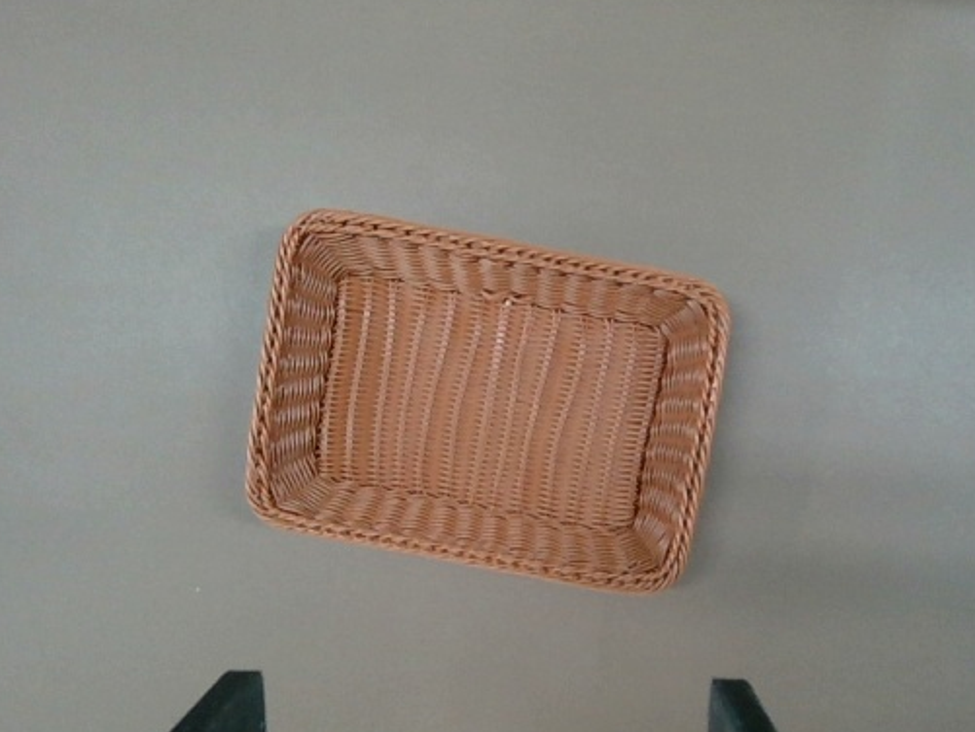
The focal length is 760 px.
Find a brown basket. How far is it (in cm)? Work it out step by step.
Pixel: (483, 402)
Endpoints: (262, 360), (708, 443)
Size in pixels = √((708 - 262)² + (443 - 360)²) = 454 px
True size ≈ 34.3 cm
Depth = focal length × true size / size in pixels = 760 × 34.3 / 454 = 57.4 cm
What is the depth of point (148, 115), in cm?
61.3
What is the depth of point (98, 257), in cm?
62.1
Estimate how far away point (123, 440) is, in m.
0.632
